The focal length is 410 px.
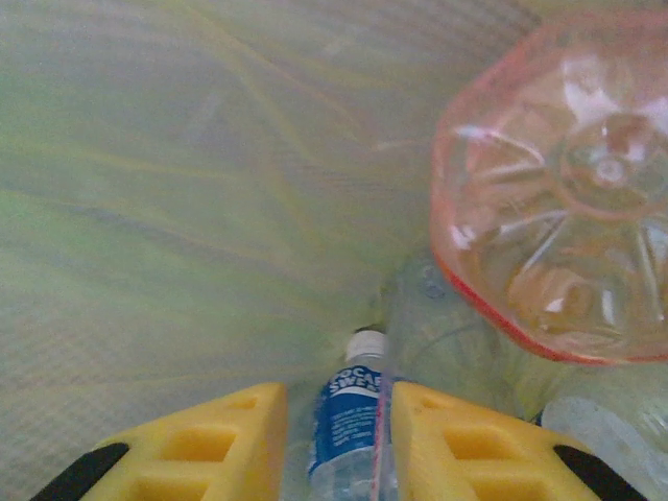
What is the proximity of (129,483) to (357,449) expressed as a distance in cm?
14.5

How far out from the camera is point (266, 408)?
0.077 metres

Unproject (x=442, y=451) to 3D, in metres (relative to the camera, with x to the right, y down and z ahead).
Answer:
(0.016, 0.031, 0.062)

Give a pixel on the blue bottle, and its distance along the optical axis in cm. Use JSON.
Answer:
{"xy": [350, 428], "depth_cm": 19.3}

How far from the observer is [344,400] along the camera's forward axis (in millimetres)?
205

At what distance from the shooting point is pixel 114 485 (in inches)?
2.13

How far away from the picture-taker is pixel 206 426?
2.80 inches

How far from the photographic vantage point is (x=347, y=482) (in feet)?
0.589

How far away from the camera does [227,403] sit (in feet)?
0.263

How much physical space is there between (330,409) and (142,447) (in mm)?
157

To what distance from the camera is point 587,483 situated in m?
0.054

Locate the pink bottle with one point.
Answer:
(564, 188)

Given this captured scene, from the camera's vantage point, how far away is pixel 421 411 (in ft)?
0.245

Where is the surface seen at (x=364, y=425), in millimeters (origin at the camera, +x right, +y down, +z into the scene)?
(12, 84, 191)
